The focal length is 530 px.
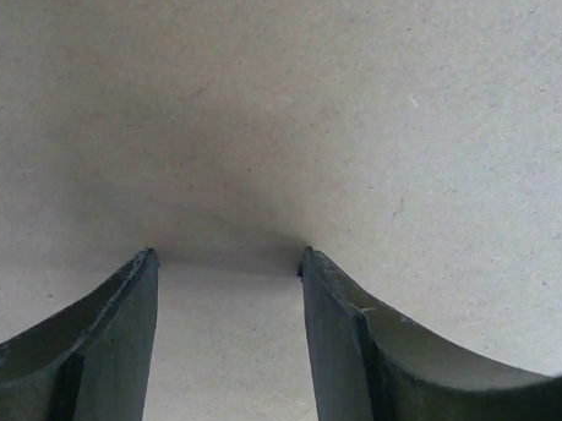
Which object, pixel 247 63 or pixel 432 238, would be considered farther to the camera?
pixel 432 238

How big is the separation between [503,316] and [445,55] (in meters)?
0.083

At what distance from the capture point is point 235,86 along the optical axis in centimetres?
12.9

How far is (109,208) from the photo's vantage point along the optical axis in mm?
141

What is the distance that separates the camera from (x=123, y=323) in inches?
3.93

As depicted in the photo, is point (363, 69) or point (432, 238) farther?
point (432, 238)

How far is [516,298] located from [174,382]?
0.107 meters

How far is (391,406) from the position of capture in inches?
2.66

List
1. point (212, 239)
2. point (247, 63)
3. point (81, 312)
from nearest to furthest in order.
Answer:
point (81, 312), point (247, 63), point (212, 239)

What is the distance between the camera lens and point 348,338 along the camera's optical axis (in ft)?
0.297

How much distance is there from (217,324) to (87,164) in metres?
0.061

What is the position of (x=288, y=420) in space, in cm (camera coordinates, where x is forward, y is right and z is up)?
(18.0, 0.2, -7.0)

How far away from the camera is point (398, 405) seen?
0.212 feet

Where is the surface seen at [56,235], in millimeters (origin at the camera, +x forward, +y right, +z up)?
(143, -63, -7)

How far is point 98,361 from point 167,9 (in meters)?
0.079

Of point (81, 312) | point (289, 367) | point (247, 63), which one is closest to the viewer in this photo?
point (81, 312)

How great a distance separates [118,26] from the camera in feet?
0.392

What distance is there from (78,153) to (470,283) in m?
0.116

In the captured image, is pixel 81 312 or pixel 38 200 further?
pixel 38 200

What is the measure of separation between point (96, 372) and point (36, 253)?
77 millimetres

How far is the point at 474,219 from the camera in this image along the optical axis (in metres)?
0.151

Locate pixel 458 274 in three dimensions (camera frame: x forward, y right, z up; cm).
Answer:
(15.9, 5.1, -1.9)

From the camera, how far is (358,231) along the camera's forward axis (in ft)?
0.494
